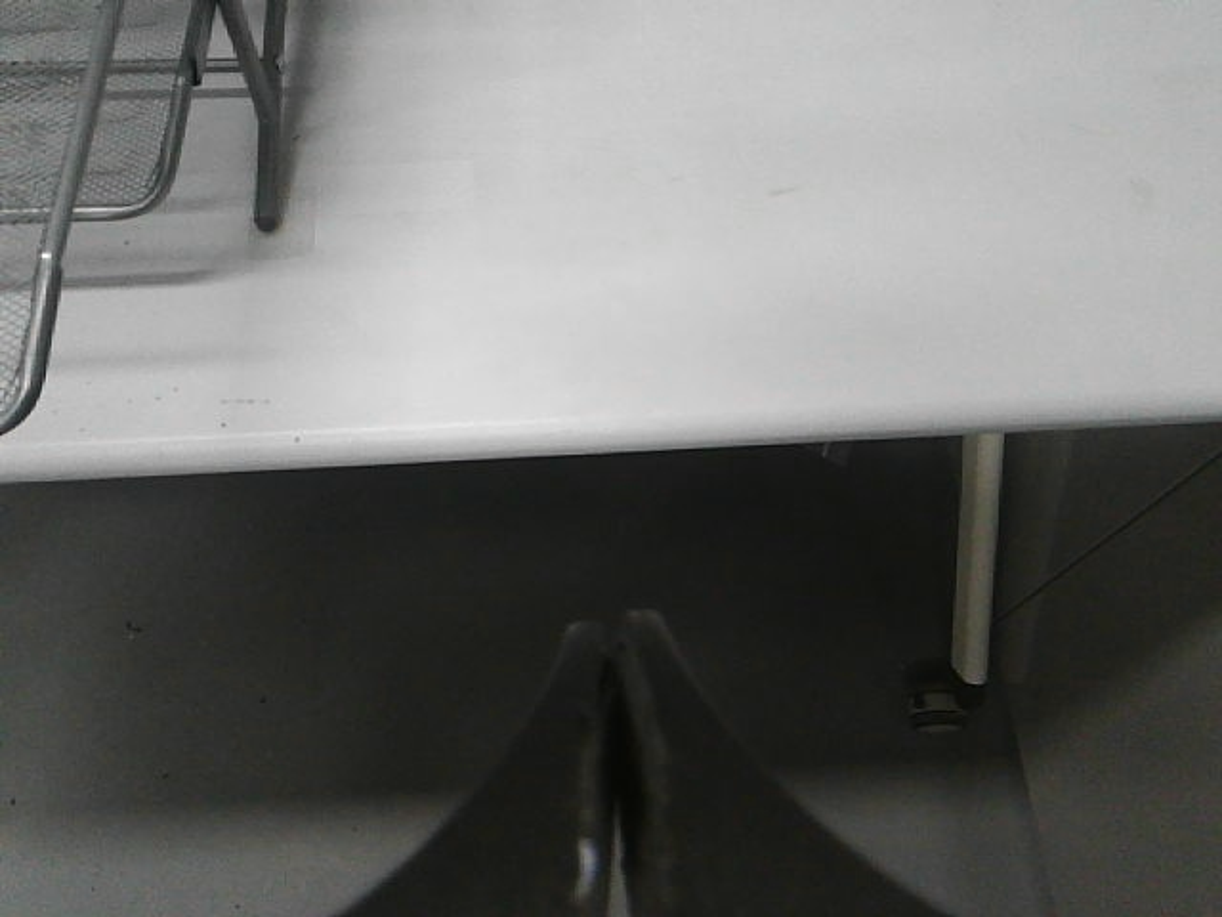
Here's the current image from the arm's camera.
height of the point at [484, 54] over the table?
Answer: Its height is 0.0 cm.
